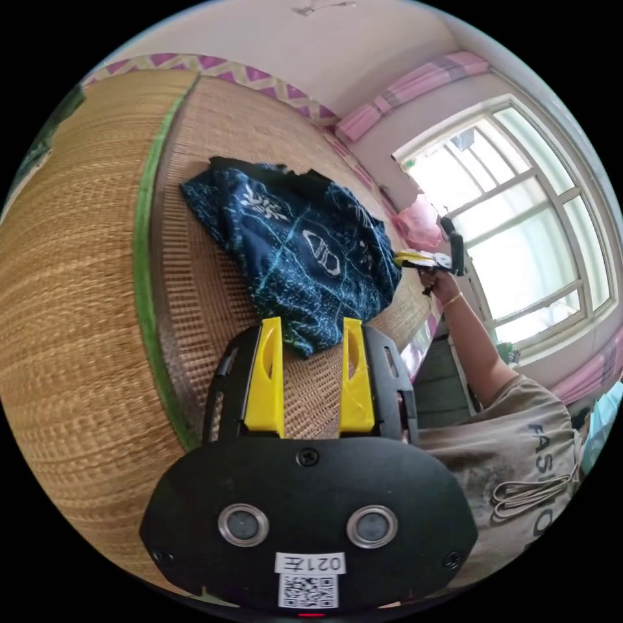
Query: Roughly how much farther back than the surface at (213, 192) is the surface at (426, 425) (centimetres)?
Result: 115.6 centimetres
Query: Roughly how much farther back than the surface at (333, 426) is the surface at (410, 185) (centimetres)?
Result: 96.9 centimetres
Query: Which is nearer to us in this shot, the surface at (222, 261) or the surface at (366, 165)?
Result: the surface at (222, 261)
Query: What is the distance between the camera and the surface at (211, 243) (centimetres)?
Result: 17.4 centimetres
